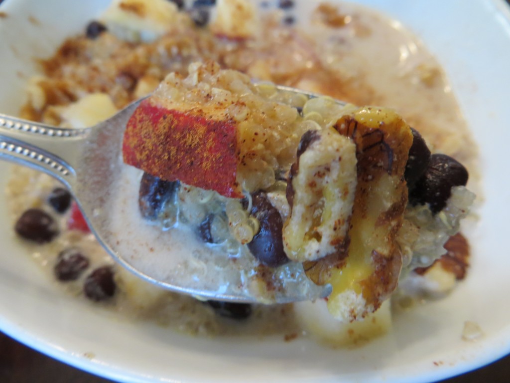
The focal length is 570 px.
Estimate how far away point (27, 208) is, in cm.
12.3
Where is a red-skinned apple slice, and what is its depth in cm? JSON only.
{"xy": [184, 146], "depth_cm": 9.1}
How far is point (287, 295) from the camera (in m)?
0.097
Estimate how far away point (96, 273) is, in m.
0.113
